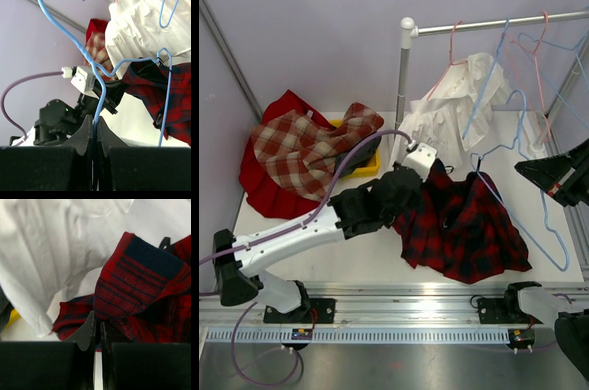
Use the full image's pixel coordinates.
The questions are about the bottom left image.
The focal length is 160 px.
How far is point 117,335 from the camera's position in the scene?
0.089 m

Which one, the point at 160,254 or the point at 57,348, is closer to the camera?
the point at 57,348

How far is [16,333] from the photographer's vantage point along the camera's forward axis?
0.459 metres

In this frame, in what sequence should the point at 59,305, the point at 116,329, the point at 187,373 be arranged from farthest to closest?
the point at 59,305
the point at 116,329
the point at 187,373

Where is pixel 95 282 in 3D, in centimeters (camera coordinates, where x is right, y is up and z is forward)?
(0.0, 3.5, 46.8)

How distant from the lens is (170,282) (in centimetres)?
11.1

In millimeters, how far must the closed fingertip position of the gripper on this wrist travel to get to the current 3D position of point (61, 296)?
330

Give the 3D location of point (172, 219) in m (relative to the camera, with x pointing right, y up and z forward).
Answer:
(0.255, 0.248, 0.497)

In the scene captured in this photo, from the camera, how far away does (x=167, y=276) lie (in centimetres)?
11.0

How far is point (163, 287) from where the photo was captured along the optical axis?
11.2 cm

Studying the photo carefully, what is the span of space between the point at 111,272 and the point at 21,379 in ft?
0.320

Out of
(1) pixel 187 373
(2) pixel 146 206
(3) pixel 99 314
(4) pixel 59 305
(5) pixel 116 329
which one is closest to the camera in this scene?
(1) pixel 187 373

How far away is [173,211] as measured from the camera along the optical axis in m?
0.507

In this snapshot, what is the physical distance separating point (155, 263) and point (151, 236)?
17.08 inches

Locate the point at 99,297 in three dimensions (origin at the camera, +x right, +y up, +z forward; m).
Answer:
(0.003, -0.002, 0.124)

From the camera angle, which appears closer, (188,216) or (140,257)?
(140,257)

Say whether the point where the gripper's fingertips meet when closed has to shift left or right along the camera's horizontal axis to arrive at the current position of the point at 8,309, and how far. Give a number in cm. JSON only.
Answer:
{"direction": "left", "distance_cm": 22.1}

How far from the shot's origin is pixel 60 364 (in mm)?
38

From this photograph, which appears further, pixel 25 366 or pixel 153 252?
pixel 153 252

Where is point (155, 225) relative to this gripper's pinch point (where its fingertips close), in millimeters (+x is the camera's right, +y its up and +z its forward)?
(194, 246, 351)

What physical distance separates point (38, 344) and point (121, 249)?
0.098 metres

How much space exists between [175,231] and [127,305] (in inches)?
18.81

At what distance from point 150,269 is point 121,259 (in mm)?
22

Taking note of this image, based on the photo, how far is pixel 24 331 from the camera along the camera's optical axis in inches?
18.00

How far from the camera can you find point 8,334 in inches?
18.18

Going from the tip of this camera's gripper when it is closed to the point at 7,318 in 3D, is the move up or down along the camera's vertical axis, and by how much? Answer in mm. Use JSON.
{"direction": "down", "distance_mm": 39}
